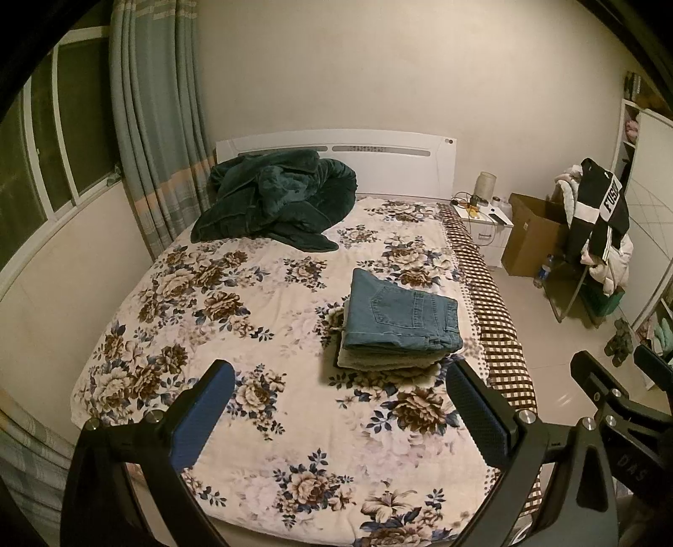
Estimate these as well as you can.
1. distance camera the jeans near (400,317)
Answer in m. Round it.
Approximately 0.7 m
2. How far would I have to move to get from the grey folded garment near (387,359) to the green blanket near (277,197) in a straight line, in m? Round it.
Approximately 1.1 m
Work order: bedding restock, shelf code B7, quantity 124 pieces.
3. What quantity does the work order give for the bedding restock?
The work order gives a quantity of 124 pieces.
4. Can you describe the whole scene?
This is a bedroom seen from behind a dark gripper, with a large bed covered in a floral sheet. A stack of folded clothes and a bunched-up dark green blanket lie on the bed. A curtained window is on the left, and a bedside table, a cardboard box and a chair piled with clothes are on the right.
5. How much distance separates the camera from the grey folded garment near (387,359), in m? Round it.
Approximately 0.7 m
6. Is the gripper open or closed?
Wide open
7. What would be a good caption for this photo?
A gripper faces a floral-covered bed holding folded clothes and a crumpled green blanket.
8. How far is the bed near (261,328) from me, looking through this camera, in m? Round it.
Approximately 1.0 m
